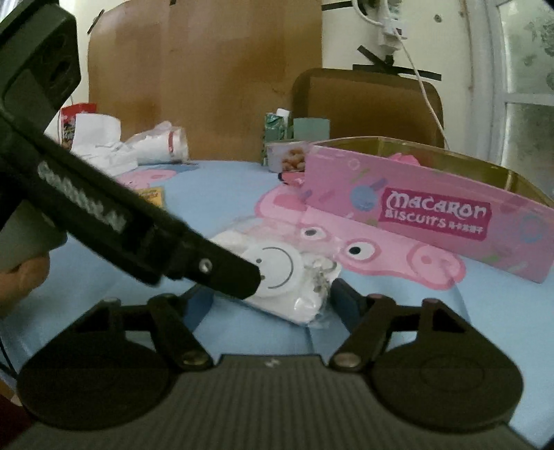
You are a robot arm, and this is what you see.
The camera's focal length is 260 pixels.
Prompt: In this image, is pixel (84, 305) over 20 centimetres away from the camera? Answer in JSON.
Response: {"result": false}

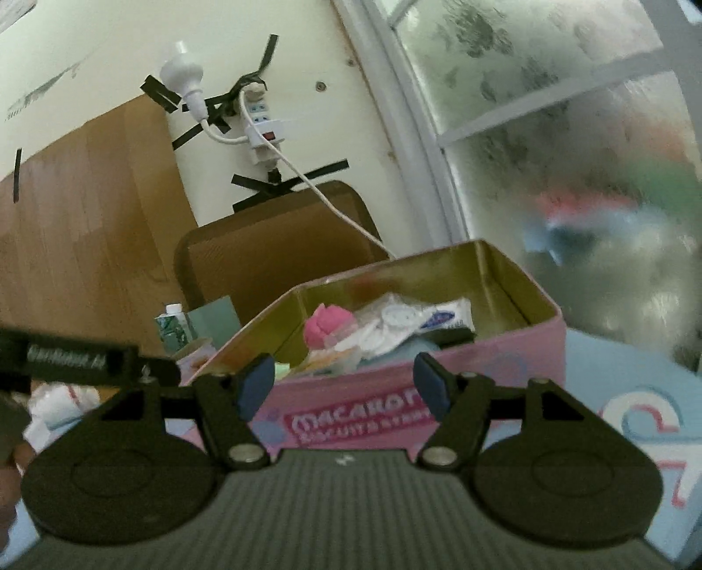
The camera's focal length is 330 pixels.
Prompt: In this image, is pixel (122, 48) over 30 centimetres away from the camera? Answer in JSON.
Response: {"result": true}

